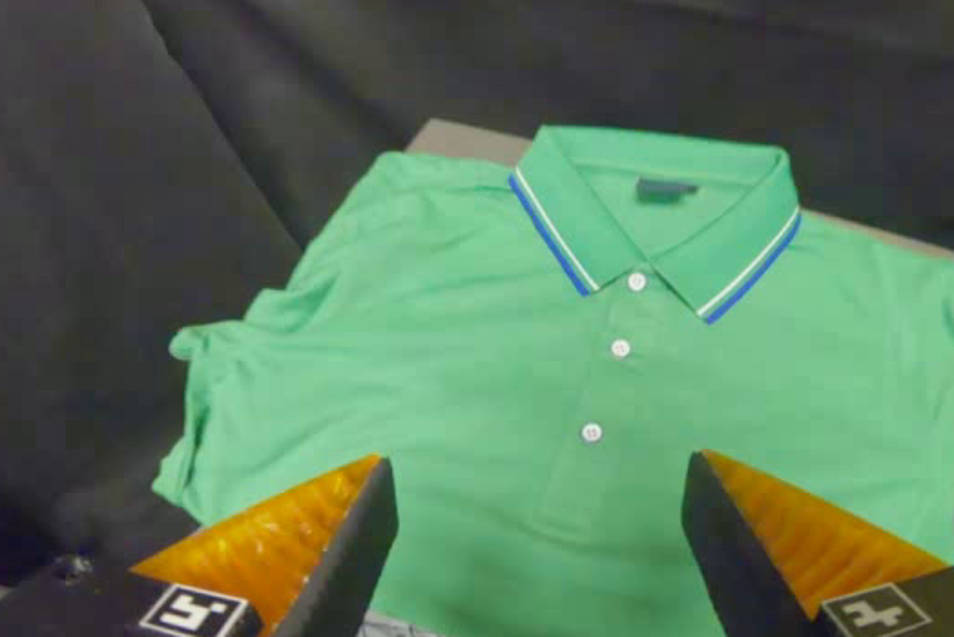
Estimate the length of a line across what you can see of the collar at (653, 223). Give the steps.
Real size ≈ 14.7 cm
Opposite edges: (526, 209), (790, 240)
Size in pixels = √((790 - 526)² + (240 - 209)²) = 266 px
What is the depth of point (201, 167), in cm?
86.5
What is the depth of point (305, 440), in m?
0.240
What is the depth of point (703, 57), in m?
0.637
